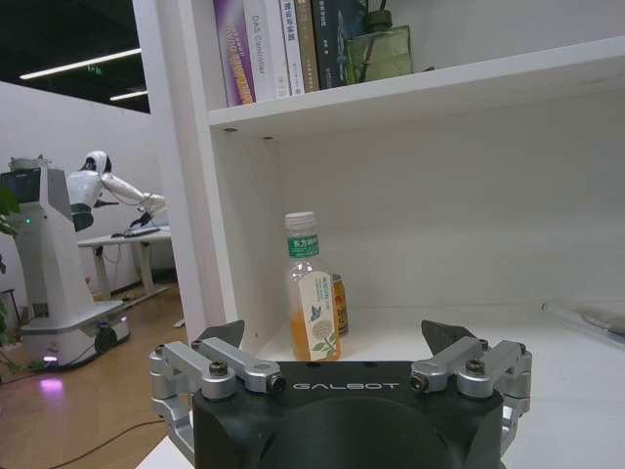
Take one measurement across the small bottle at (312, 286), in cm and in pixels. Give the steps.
Actual size ≈ 5.9 cm
Edge pixels: (287, 289), (332, 284)
Size in the image = sqrt((332 - 287)^2 + (289 - 284)^2) = 45 px
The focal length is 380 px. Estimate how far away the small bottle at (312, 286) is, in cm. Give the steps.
Depth = focal length * actual size / size in the image = 380 * 5.9 / 45 = 49.8 cm
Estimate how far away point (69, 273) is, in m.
2.463
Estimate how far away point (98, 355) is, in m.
2.591
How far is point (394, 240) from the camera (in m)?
0.688
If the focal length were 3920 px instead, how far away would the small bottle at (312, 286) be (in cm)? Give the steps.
Depth = focal length * actual size / size in the image = 3920 * 5.9 / 45 = 514.0 cm
